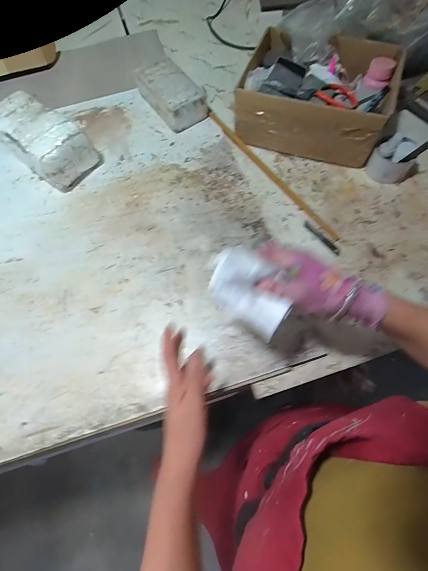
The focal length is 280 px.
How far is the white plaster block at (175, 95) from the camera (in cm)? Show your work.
Edge pixels: (148, 65), (198, 123)
Real span ≈ 19.6 cm
Span in the image = √((198 - 148)² + (123 - 65)²) = 77 px
Depth = focal length × real span / span in the image = 280 × 19.6 / 77 = 71.3 cm
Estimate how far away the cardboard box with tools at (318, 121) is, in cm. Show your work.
Edge pixels: (237, 84), (396, 110)
Real span ≈ 37.4 cm
Span in the image = √((396 - 237)² + (110 - 84)²) = 161 px
Depth = focal length × real span / span in the image = 280 × 37.4 / 161 = 65.0 cm
